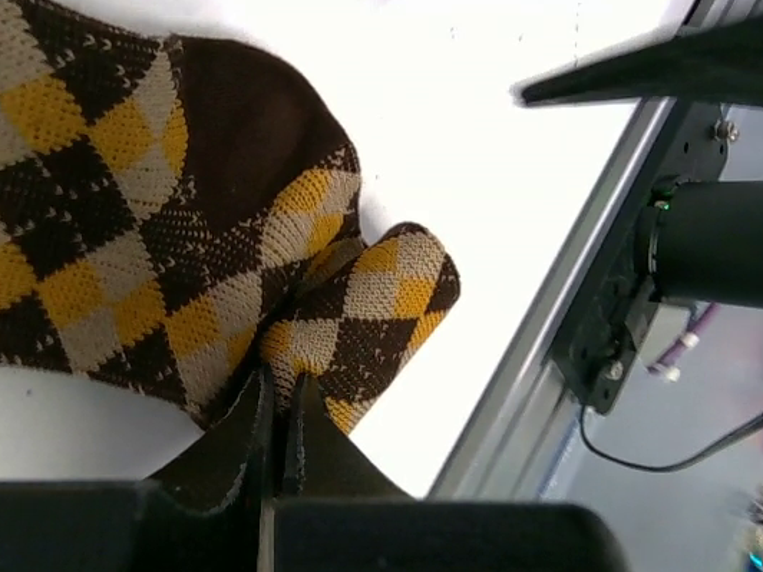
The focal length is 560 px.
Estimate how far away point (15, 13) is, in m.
0.100
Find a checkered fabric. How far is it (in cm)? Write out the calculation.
Pixel: (95, 199)
Endpoints: (100, 380), (178, 36)
Apparent span = √((178 − 100)² + (380 − 36)²) = 353 px
Physical span ≈ 8.0 cm
Depth = focal length × physical span / apparent span = 560 × 8.0 / 353 = 12.7 cm
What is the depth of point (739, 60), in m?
0.084
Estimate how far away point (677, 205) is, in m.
0.283
